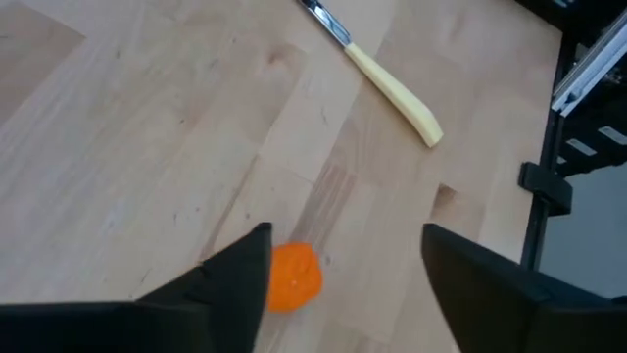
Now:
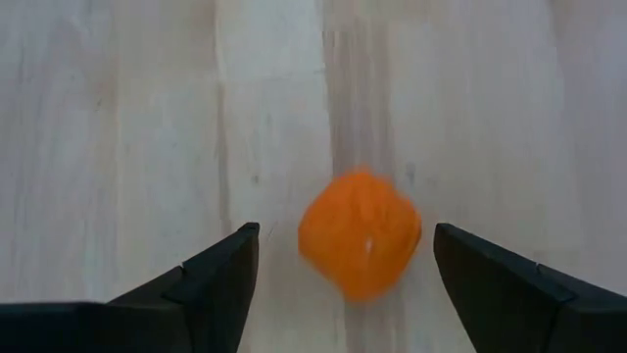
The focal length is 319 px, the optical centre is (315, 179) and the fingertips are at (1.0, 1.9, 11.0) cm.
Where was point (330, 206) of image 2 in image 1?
[285, 255]
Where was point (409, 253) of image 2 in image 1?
[311, 297]
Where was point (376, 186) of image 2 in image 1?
[311, 258]
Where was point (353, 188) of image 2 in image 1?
[300, 253]
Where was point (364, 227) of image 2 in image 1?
[297, 274]
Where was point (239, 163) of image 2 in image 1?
[243, 202]
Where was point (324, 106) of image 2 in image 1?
[303, 202]
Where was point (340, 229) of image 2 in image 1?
[285, 269]
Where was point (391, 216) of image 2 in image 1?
[311, 275]
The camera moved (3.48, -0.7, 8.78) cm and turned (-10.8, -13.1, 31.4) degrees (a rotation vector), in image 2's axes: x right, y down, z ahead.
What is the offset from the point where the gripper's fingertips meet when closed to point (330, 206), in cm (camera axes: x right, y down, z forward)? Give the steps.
Match in image 1: (285, 255)
Lens distortion: small
Without the rotation = (285, 255) rotated by (10.8, 13.1, -31.4) degrees = (382, 182)
Disparity in x = 382 - 330 = 52 px
Pixels from centre = 382 - 315 = 67 px
Depth = (focal length * move right - pixels from centre * move ahead) / disparity = (319 * 3.48 - 67 * 8.78) / 52 = (1110.12 - 588.26) / 52 = 521.86 / 52 = 10.0 cm
Right of the camera = (x - centre x) * depth / focal length = (330 - 315) * 10.0 / 319 = 0.5 cm
Down from the camera = (y - centre y) * depth / focal length = (206 - 179) * 10.0 / 319 = 0.8 cm
From the fingertips = (right, down, depth) - fingertips = (0.5, 0.8, 10.0) - (1.0, 1.9, 11.0) = (-0.5, -1.1, -1.0) cm
If I closed now, would that point be between the fingertips? maybe
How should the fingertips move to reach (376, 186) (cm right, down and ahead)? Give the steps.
Match in image 1: (311, 258)
Lens distortion: small
Without the rotation = (311, 258) rotated by (10.8, 13.1, -31.4) degrees = (407, 171)
Disparity in x = 407 - 376 = 31 px
Pixels from centre = 407 - 315 = 92 px
Depth = (focal length * move right - pixels from centre * move ahead) / disparity = (319 * 3.48 - 92 * 8.78) / 31 = (1110.12 - 807.76) / 31 = 302.36 / 31 = 9.8 cm
Right of the camera = (x - centre x) * depth / focal length = (376 - 315) * 9.8 / 319 = 1.9 cm
Down from the camera = (y - centre y) * depth / focal length = (186 - 179) * 9.8 / 319 = 0.2 cm
From the fingertips = (right, down, depth) - fingertips = (1.9, 0.2, 9.8) - (1.0, 1.9, 11.0) = (0.9, -1.7, -1.2) cm
If I closed now, would that point be between the fingertips? no
